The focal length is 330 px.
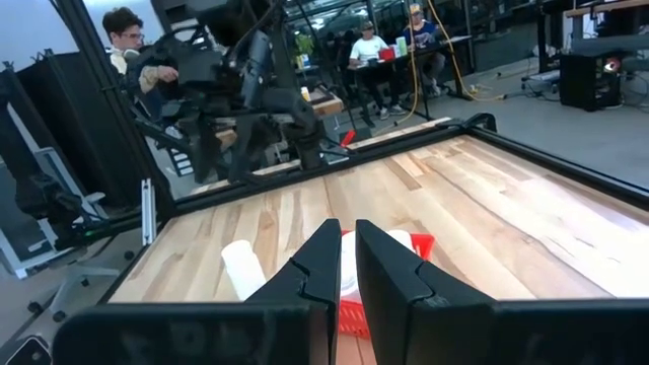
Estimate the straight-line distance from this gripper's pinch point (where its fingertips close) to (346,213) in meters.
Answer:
0.468

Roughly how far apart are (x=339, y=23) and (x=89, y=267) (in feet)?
12.953

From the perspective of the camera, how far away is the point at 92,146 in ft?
9.763

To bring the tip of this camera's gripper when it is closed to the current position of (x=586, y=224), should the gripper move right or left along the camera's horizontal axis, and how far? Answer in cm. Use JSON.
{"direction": "right", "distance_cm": 30.0}

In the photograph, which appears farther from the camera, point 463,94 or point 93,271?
point 463,94

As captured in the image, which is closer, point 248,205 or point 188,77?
point 188,77

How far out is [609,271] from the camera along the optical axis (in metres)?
0.316

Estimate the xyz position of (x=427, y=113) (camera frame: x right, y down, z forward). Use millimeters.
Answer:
(1433, -927, 4537)

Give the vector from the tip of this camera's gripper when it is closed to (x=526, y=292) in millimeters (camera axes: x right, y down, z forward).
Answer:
(188, 91, 211)

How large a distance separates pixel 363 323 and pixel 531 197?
328 millimetres

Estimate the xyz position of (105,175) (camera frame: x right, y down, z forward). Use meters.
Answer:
(-2.009, -0.042, 3.034)

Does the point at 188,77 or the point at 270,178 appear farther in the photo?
the point at 270,178

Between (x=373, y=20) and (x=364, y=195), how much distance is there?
14.636 feet

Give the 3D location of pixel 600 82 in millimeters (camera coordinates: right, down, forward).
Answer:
(2586, -910, 3042)

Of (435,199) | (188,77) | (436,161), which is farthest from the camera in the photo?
(436,161)

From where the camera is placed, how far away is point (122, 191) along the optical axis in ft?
10.125

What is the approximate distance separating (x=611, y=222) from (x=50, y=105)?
392.1cm

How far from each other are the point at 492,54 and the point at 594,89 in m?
2.222

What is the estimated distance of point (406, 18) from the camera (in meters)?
4.461

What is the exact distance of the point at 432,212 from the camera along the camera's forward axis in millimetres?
500

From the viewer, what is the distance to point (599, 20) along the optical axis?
128.19 inches

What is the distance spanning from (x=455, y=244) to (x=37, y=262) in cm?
259.4

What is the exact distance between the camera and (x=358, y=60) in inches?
170.35

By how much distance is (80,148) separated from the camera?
3.038 meters

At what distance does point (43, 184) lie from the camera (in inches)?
28.82

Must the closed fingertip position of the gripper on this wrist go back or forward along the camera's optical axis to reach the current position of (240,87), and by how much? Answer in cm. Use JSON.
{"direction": "forward", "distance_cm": 26.5}

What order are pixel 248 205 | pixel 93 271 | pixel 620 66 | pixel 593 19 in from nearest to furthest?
pixel 248 205
pixel 93 271
pixel 620 66
pixel 593 19
